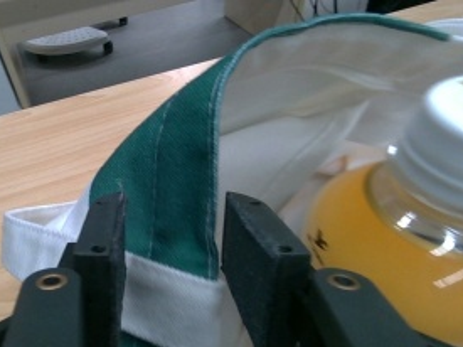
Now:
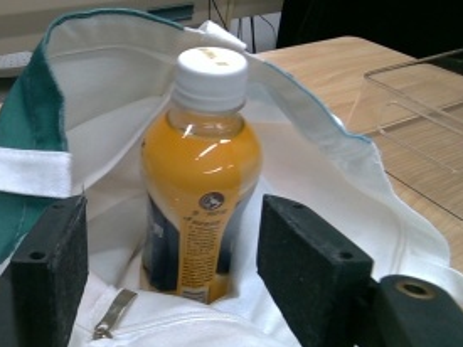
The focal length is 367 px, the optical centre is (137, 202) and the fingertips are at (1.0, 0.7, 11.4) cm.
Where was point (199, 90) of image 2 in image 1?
out of view
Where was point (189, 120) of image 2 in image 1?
[413, 207]
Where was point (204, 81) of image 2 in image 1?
out of view
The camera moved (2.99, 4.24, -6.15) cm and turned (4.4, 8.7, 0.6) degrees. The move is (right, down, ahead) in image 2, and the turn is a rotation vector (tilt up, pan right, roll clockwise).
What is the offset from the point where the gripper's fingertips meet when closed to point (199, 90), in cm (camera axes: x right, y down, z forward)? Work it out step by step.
In image 1: out of view, so can't triangulate
Depth by eye ≈ 14.5 cm
Right of the camera = (x - centre x) × depth / focal length = (199 - 137) × 14.5 / 367 = 2.4 cm
Down from the camera = (y - centre y) × depth / focal length = (90 - 202) × 14.5 / 367 = -4.4 cm
From the fingertips = (right, down, depth) - fingertips = (2.4, -4.4, 14.5) - (1.0, 0.7, 11.4) = (1.4, -5.1, 3.1) cm
If I closed now, would that point be between the fingertips? no
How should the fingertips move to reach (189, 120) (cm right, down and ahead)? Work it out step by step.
In image 1: (413, 207)
Lens distortion: small
With the camera's turn undone = (413, 207) rotated by (-4.4, -8.7, -0.6) degrees = (335, 231)
Disparity in x = 335 - 189 = 146 px
Pixels from centre = 335 - 137 = 198 px
Depth = (focal length × move right - pixels from centre × move ahead) / disparity = (367 × 2.99 - 198 × (-6.15)) / 146 = (1097.33 - (-1217.7)) / 146 = 2315.03 / 146 = 15.9 cm
Right of the camera = (x - centre x) × depth / focal length = (189 - 137) × 15.9 / 367 = 2.3 cm
Down from the camera = (y - centre y) × depth / focal length = (120 - 202) × 15.9 / 367 = -3.6 cm
From the fingertips = (right, down, depth) - fingertips = (2.3, -3.6, 15.9) - (1.0, 0.7, 11.4) = (1.3, -4.3, 4.5) cm
If I closed now, would that point be between the fingertips? no
